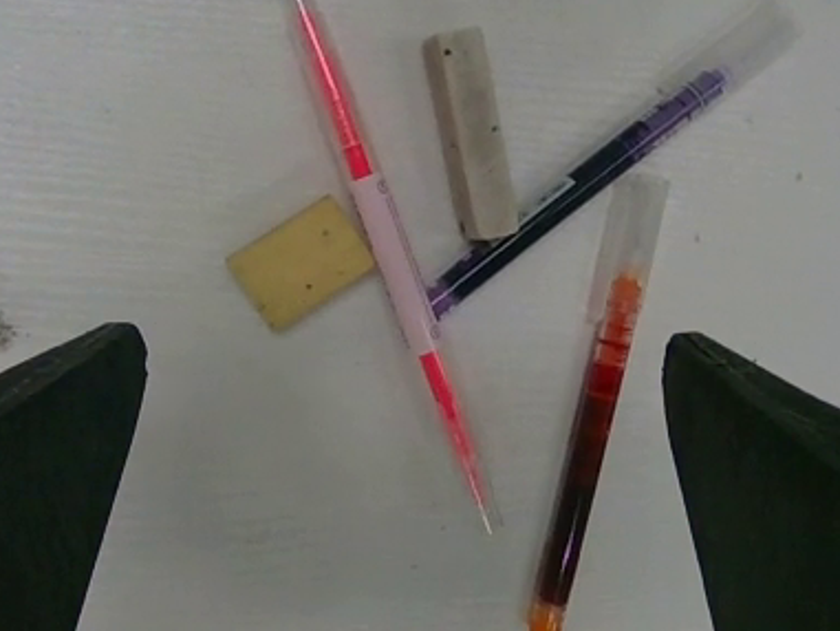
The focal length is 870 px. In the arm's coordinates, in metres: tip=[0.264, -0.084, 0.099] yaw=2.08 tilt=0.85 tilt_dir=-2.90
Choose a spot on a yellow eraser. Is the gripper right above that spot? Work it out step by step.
Yellow eraser: pixel (309, 257)
Going straight down, the gripper lands at: (326, 291)
Offset right in the picture: about -0.005 m
Offset up in the picture: about 0.010 m
Picture right, in the arm's axes = (cos(yaw), sin(yaw)) = (cos(2.08), sin(2.08)) = (-0.487, 0.873)
Picture up, in the arm's axes = (-sin(yaw), cos(yaw)) = (-0.873, -0.487)
Move = offset right * picture right + offset up * picture up = -0.005 * (-0.487, 0.873) + 0.010 * (-0.873, -0.487) = (-0.006, -0.009) m
New position = tip + move = (0.264, -0.084) + (-0.006, -0.009) = (0.258, -0.093) m
Distance to move = sqrt((-0.006)^2 + (-0.009)^2) = 0.011 m
Lined up (within 0.02 m)? 0.011 < 0.02, so yes
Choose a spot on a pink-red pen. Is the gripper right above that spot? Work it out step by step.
Pink-red pen: pixel (373, 199)
Going straight down, the gripper lands at: (326, 291)
Offset right in the picture: about 0.011 m
Offset up in the picture: about 0.024 m
Picture right, in the arm's axes = (cos(yaw), sin(yaw)) = (cos(2.08), sin(2.08)) = (-0.487, 0.873)
Picture up, in the arm's axes = (-sin(yaw), cos(yaw)) = (-0.873, -0.487)
Move = offset right * picture right + offset up * picture up = 0.011 * (-0.487, 0.873) + 0.024 * (-0.873, -0.487) = (-0.026, -0.002) m
New position = tip + move = (0.264, -0.084) + (-0.026, -0.002) = (0.238, -0.086) m
Distance to move = sqrt((-0.026)^2 + (-0.002)^2) = 0.026 m
Lined up (within 0.02 m)? 0.026 >= 0.02, so no
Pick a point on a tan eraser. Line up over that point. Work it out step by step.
Tan eraser: pixel (455, 56)
Going straight down, the gripper lands at: (326, 291)
Offset right in the picture: about 0.031 m
Offset up in the picture: about 0.059 m
Picture right, in the arm's axes = (cos(yaw), sin(yaw)) = (cos(2.08), sin(2.08)) = (-0.487, 0.873)
Picture up, in the arm's axes = (-sin(yaw), cos(yaw)) = (-0.873, -0.487)
Move = offset right * picture right + offset up * picture up = 0.031 * (-0.487, 0.873) + 0.059 * (-0.873, -0.487) = (-0.067, -0.002) m
New position = tip + move = (0.264, -0.084) + (-0.067, -0.002) = (0.197, -0.086) m
Distance to move = sqrt((-0.067)^2 + (-0.002)^2) = 0.067 m
Already lined up (within 0.02 m)? 0.067 >= 0.02, so no
